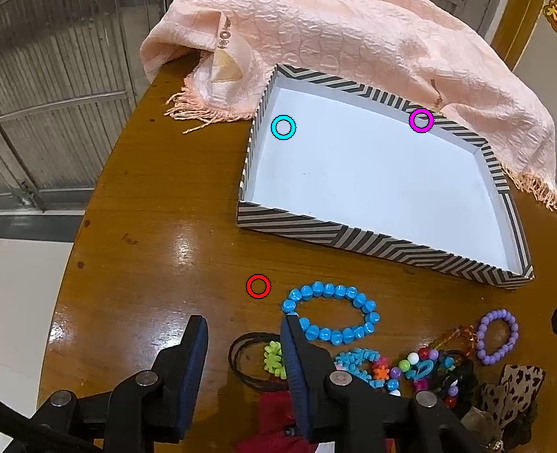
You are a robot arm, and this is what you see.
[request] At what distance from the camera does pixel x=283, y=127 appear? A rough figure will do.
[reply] Approx. 12in
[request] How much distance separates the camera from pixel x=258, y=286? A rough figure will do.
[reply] Approx. 8in
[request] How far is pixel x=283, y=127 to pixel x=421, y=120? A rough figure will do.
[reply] Approx. 8in
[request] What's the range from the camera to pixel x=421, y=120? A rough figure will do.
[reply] Approx. 14in
